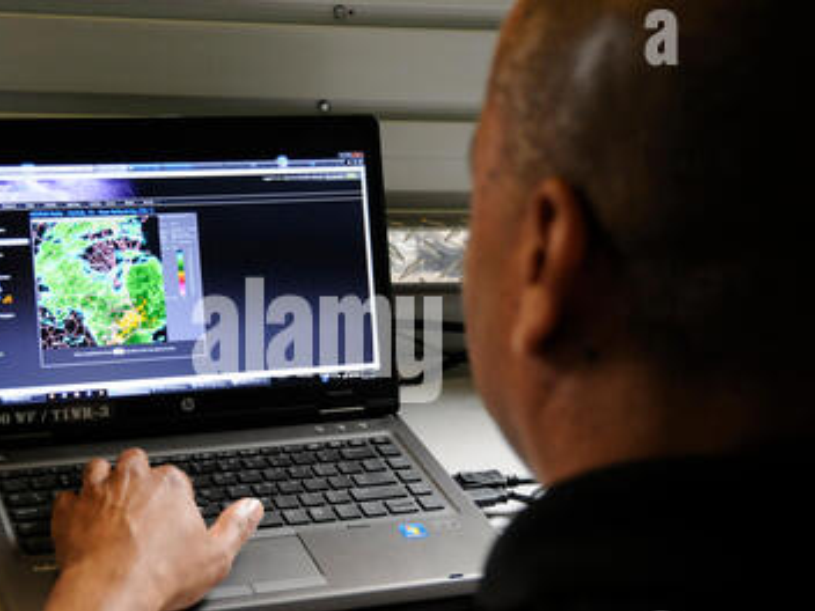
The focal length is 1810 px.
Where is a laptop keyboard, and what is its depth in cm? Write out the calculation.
Position in the image: (253, 477)
Edges: (3, 496), (424, 477)
Apparent span = sqrt((424 - 3)^2 + (496 - 477)^2) = 421 px
Actual span: about 28.0 cm
Depth = focal length * actual span / apparent span = 1810 * 28.0 / 421 = 120.4 cm
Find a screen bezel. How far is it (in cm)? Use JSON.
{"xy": [158, 149], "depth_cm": 126.6}
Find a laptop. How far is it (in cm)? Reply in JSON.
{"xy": [191, 352], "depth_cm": 127.1}
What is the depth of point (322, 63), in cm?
140.8
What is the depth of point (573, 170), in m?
0.87
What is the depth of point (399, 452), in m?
1.25
